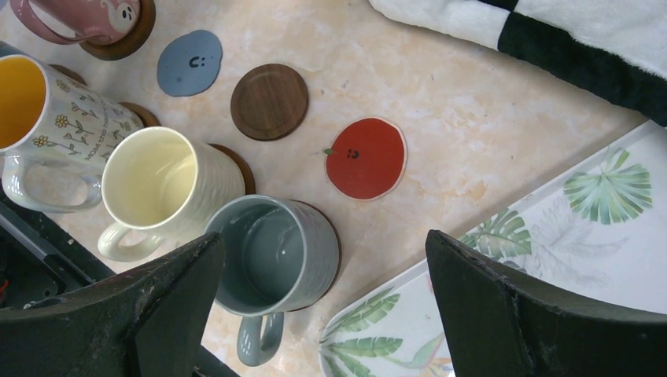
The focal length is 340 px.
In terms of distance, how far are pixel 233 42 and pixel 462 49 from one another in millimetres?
259

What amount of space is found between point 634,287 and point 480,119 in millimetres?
193

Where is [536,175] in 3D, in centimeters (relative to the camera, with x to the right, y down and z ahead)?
(19.0, -1.4, 31.7)

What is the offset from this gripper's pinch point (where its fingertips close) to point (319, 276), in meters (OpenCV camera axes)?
(-0.007, 0.049, 0.128)

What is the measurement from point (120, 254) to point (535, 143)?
0.399 m

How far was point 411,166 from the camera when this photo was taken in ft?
1.113

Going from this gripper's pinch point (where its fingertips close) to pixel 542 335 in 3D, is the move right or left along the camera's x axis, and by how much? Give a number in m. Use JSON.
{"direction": "right", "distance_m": 0.047}

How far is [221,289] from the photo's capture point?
0.873 feet

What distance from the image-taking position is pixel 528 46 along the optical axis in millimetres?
285

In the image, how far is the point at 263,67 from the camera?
38.2cm

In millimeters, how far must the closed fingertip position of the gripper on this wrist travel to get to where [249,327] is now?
142

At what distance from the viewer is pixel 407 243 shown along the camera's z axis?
0.327 metres

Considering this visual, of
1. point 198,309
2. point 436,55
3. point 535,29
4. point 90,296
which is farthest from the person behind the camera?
point 436,55

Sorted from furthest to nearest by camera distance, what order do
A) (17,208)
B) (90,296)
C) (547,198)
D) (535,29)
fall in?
1. (17,208)
2. (547,198)
3. (535,29)
4. (90,296)

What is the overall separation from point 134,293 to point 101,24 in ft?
1.402

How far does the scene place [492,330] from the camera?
90 millimetres

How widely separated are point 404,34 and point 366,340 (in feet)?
1.032

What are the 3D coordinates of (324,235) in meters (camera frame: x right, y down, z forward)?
(-0.008, 0.038, 0.294)

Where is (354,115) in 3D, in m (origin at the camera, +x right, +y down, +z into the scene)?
(0.022, -0.080, 0.358)

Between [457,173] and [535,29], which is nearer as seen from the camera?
[535,29]

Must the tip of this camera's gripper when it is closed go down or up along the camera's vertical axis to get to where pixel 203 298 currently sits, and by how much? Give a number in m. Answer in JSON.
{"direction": "down", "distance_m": 0.019}

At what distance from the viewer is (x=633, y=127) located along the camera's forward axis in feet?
1.011

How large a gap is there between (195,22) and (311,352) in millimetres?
404

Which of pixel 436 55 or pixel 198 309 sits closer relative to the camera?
pixel 198 309

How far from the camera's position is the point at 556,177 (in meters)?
0.296

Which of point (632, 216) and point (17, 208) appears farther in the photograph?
point (17, 208)

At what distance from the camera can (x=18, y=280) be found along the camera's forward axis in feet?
1.266
